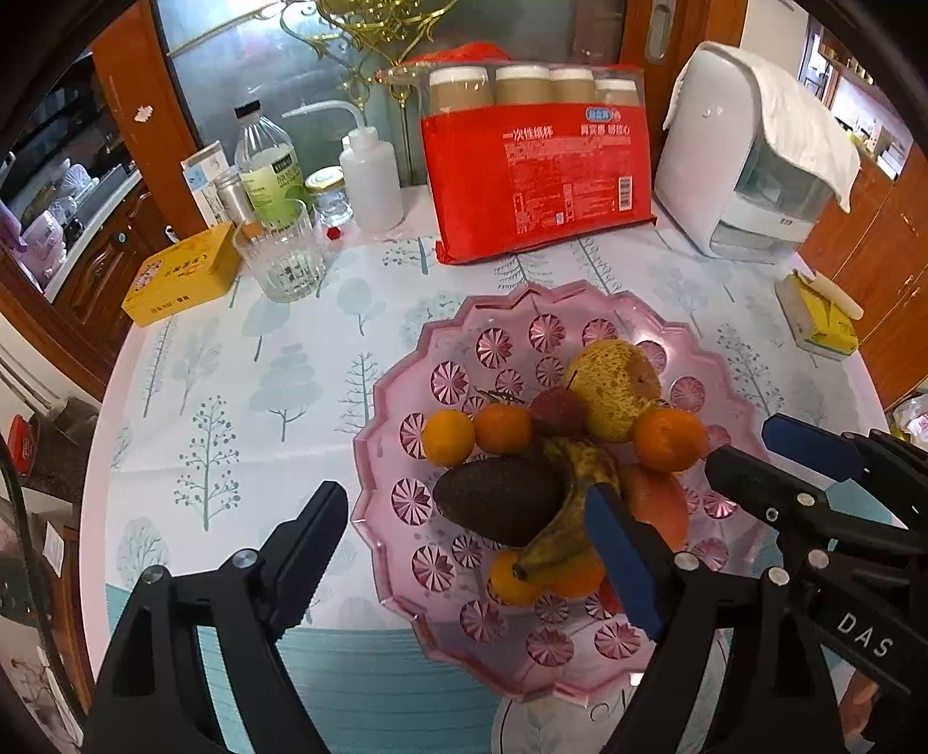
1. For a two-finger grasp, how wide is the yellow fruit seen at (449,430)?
Around 3.2 cm, I'd say.
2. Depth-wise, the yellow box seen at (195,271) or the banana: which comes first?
the banana
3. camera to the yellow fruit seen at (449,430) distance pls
Roughly 21.1 cm from the viewpoint.
